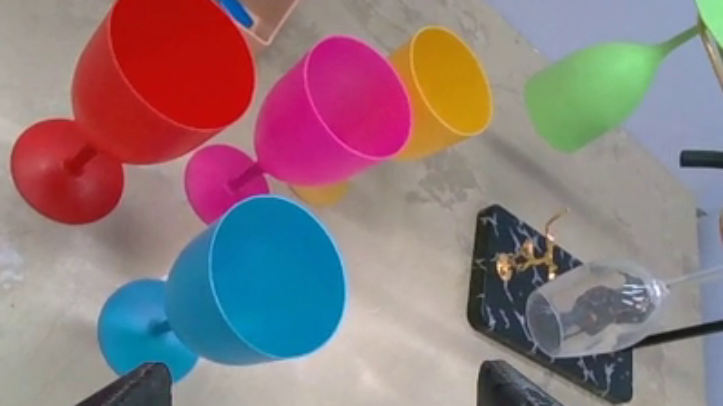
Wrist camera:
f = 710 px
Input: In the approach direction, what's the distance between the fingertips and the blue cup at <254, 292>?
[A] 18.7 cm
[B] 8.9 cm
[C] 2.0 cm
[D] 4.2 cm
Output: A
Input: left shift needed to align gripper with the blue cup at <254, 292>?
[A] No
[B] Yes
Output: B
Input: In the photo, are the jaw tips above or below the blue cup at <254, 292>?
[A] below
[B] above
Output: A
